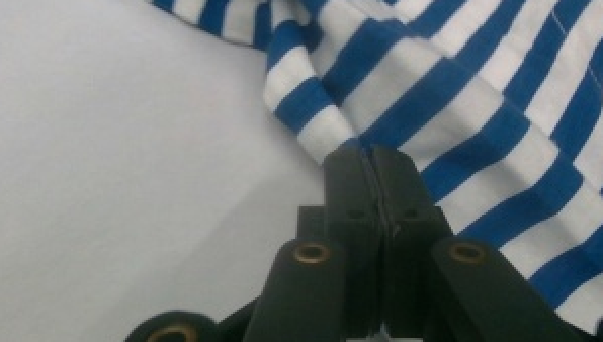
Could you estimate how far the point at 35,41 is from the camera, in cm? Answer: 15 cm
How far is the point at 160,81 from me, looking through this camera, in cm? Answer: 15 cm
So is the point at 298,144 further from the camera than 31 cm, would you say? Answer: nope
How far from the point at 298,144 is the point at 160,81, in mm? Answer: 53 mm
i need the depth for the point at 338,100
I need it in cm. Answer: 12 cm
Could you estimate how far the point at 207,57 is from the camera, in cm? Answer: 15 cm
